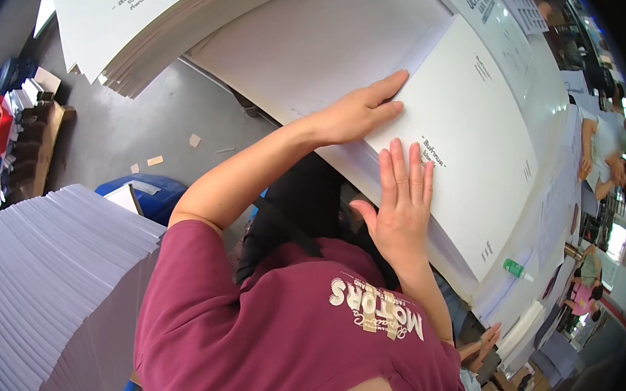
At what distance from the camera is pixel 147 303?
151 mm

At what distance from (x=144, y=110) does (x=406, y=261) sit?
1268 millimetres

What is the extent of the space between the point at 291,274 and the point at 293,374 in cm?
11.5

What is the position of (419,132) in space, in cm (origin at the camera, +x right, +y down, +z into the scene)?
(14.4, -8.6, 28.2)

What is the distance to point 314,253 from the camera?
1.322 feet

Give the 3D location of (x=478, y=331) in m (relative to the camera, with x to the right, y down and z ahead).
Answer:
(2.342, 1.778, 2.156)

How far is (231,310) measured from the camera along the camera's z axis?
167mm

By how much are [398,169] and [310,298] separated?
18.2 cm

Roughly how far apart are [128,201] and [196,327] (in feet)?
1.856

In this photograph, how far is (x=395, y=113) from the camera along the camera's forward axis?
256mm

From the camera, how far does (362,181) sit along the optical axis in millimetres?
379

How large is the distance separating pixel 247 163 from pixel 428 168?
0.235 m

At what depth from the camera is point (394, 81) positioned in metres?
0.256

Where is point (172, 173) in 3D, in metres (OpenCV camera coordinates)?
(-0.693, -0.120, 0.995)

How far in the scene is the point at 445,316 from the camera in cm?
32.3

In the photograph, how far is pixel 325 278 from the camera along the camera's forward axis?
24.3 centimetres

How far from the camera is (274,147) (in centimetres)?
25.9
